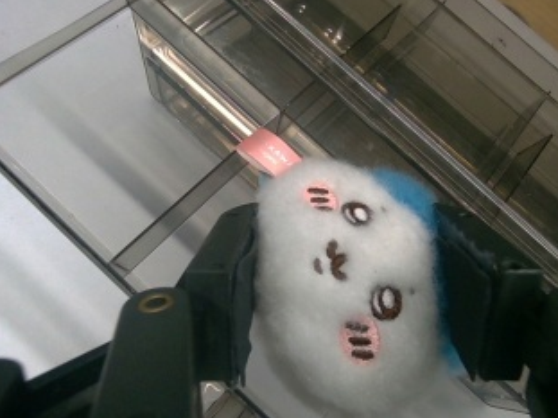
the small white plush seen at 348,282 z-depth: 78 millimetres.
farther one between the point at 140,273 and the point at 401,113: The point at 140,273.
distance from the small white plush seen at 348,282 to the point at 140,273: 131 millimetres.
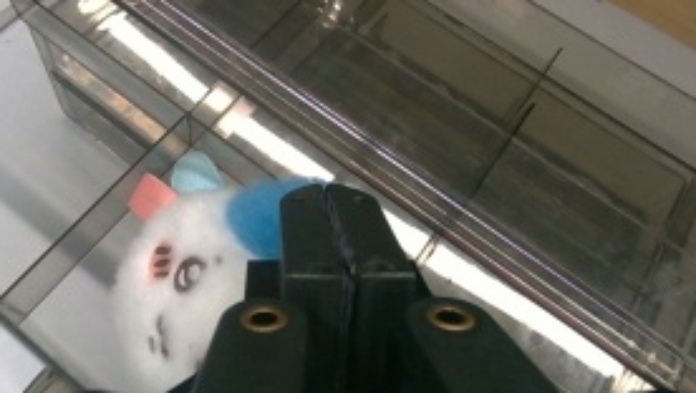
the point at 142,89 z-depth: 164 millimetres.
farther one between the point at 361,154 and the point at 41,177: The point at 41,177.
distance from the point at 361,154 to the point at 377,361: 59 millimetres.
